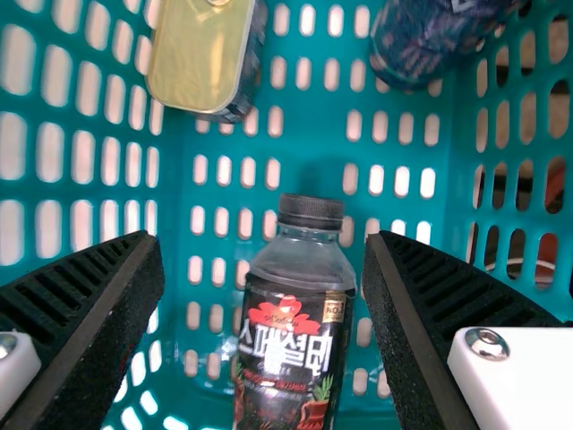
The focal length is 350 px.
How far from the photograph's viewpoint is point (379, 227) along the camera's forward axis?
25.0 centimetres

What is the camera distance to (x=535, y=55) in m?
0.167

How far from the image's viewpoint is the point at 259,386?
192mm

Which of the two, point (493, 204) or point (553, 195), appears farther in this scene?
point (493, 204)

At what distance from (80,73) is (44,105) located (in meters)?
0.027

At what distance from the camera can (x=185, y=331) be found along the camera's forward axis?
265 millimetres

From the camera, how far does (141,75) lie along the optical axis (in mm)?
207

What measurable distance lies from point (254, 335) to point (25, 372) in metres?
0.139

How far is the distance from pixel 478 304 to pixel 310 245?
0.124 metres

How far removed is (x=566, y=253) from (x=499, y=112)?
0.285 feet

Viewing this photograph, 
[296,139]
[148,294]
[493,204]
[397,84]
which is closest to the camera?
[148,294]

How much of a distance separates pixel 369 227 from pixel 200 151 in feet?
0.439

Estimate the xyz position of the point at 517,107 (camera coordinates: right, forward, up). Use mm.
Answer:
(119, 179, 53)

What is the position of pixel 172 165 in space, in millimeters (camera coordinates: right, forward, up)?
(-80, 244, 31)

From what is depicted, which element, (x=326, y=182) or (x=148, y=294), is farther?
(x=326, y=182)

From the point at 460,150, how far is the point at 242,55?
152 mm

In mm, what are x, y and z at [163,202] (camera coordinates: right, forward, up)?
(-84, 238, 4)

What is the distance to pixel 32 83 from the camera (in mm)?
142

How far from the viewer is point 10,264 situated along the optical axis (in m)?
0.138

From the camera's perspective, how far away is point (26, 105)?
0.140m

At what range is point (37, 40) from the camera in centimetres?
14.2

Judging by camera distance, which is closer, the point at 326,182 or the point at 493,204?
the point at 493,204

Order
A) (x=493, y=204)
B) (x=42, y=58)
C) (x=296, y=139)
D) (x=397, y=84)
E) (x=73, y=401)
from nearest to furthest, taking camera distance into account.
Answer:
(x=73, y=401) → (x=42, y=58) → (x=493, y=204) → (x=397, y=84) → (x=296, y=139)
